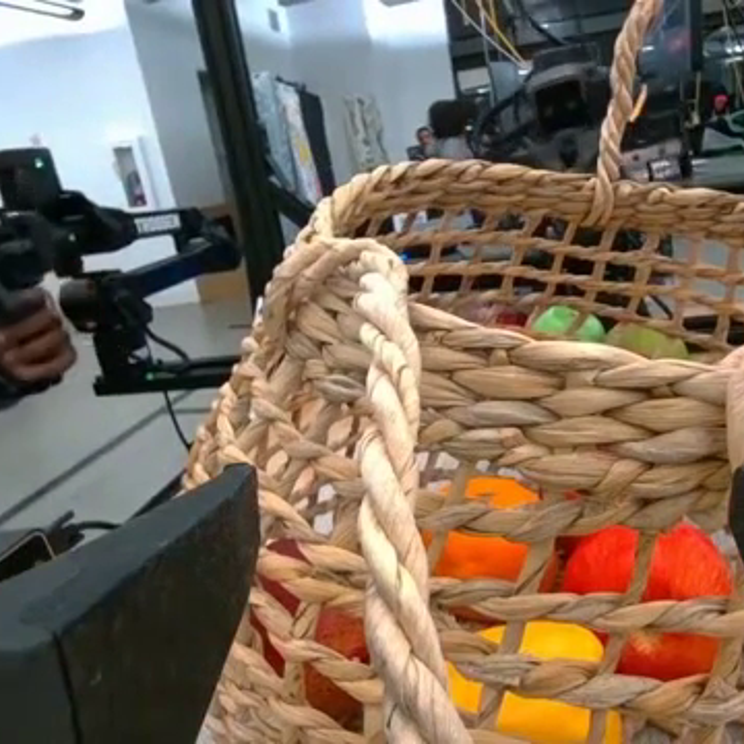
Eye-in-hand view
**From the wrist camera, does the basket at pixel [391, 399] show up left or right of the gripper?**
left

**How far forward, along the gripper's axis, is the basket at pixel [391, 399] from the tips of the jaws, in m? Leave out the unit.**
0.018

